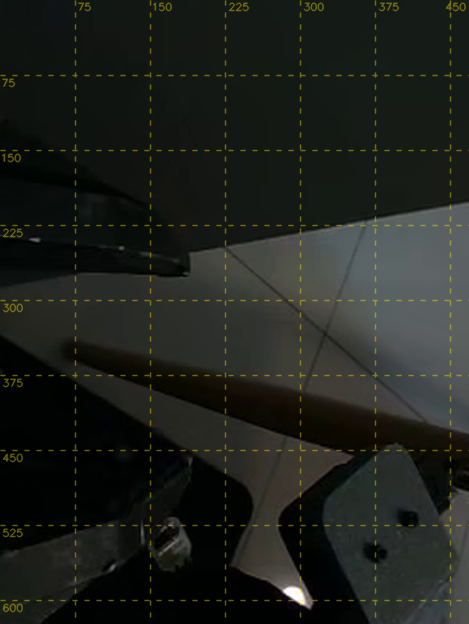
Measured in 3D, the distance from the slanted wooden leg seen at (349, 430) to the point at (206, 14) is 18.8 in.
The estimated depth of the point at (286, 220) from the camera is 20.3 in.
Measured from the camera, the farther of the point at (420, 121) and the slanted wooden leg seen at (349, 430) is the slanted wooden leg seen at (349, 430).
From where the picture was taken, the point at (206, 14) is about 14.4 in away.
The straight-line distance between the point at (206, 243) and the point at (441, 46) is 11.0 in.
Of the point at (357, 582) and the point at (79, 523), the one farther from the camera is the point at (357, 582).
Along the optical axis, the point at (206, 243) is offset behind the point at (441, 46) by 9.8 in.
